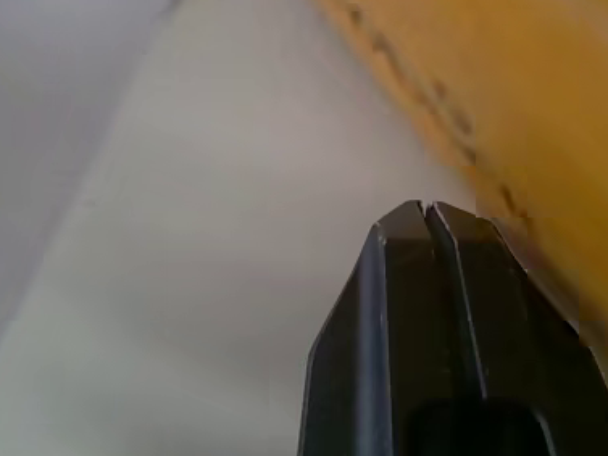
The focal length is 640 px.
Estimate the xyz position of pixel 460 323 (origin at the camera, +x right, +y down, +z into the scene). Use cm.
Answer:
(1.6, 1.0, 6.5)

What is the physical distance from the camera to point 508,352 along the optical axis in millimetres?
62

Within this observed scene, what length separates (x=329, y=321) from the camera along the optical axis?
71 mm

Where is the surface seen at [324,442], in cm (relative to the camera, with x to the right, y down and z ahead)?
(0.2, 2.0, 6.0)

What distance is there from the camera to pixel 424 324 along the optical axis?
63 mm

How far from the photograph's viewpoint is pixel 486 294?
66 millimetres

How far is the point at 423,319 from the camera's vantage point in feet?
0.21

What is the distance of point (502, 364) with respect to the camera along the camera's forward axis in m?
0.06

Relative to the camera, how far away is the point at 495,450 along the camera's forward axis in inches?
2.37

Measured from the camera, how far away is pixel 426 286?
0.07m

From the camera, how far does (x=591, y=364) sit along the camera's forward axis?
0.216ft
